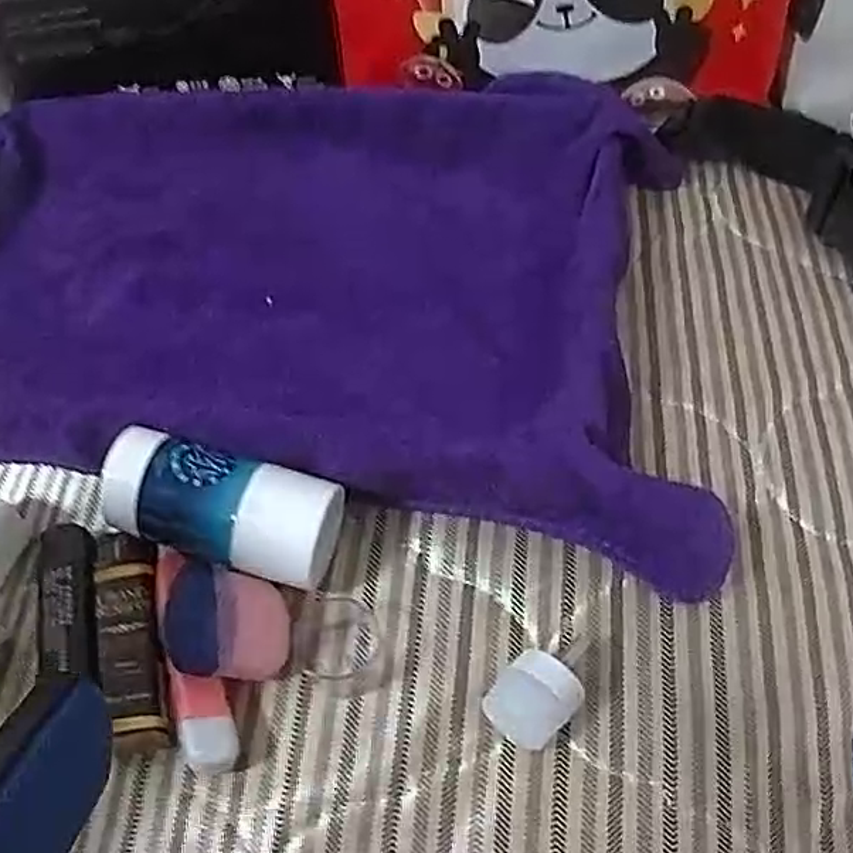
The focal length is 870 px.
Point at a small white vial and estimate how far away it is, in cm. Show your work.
Location: (532, 696)
Endpoints: (497, 676), (569, 723)
Apparent size = sqrt((569 - 497)^2 + (723 - 676)^2) = 86 px
Actual size ≈ 2.5 cm
Distance = focal length * actual size / apparent size = 870 * 2.5 / 86 = 25.3 cm
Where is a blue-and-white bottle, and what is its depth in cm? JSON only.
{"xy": [224, 496], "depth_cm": 26.0}
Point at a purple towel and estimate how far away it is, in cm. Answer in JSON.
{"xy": [267, 278], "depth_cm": 36.7}
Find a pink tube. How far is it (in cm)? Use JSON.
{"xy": [201, 719], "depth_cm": 23.7}
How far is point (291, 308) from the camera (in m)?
0.354
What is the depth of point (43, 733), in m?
0.090
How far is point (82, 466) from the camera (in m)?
0.307
